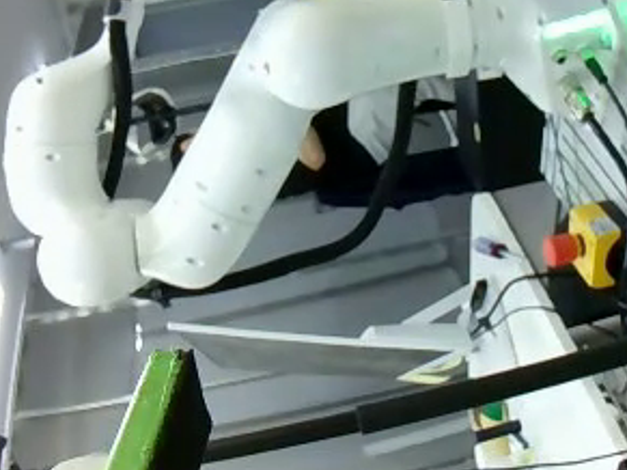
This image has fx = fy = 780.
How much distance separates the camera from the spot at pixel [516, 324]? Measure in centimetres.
105.7

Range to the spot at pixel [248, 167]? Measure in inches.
32.4

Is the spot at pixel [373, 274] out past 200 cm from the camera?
yes

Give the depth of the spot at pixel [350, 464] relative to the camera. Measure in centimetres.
306.5

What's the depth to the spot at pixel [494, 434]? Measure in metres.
1.219

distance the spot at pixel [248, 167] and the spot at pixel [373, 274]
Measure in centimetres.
328.1

